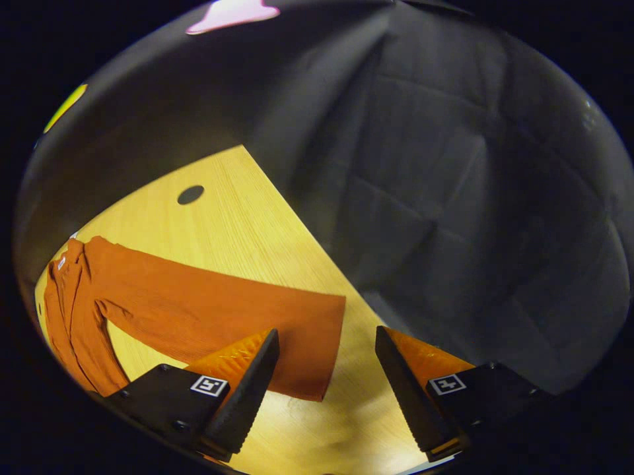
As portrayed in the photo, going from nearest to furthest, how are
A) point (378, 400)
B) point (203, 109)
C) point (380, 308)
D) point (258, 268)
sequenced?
point (378, 400), point (258, 268), point (203, 109), point (380, 308)

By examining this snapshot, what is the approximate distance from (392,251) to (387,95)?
0.535m

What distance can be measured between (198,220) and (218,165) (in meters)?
0.189

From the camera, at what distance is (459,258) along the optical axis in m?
0.485

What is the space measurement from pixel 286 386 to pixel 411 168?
1.823ft

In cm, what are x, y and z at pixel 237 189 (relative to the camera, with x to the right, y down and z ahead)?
(-13.5, -9.2, 33.6)

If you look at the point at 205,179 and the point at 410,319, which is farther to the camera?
the point at 410,319

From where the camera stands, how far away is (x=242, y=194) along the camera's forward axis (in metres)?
0.327

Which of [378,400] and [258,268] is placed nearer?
[378,400]

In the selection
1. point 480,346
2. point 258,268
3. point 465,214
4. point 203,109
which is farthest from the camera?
point 480,346

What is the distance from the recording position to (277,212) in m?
0.297

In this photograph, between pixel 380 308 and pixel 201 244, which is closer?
pixel 201 244

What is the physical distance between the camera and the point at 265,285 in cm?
21.8

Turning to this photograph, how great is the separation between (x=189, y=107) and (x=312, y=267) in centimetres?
42.7

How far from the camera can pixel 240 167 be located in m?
0.388

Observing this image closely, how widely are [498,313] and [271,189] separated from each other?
2.234 ft

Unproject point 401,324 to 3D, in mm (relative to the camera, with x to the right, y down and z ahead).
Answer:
(370, 434, 814)

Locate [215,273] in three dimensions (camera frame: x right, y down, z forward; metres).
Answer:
(-0.119, 0.047, 0.227)

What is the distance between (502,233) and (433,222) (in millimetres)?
198

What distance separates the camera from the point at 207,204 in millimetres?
313

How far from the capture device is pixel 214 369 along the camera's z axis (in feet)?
0.257

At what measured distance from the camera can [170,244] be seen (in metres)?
0.255

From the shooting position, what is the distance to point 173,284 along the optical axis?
0.211 m
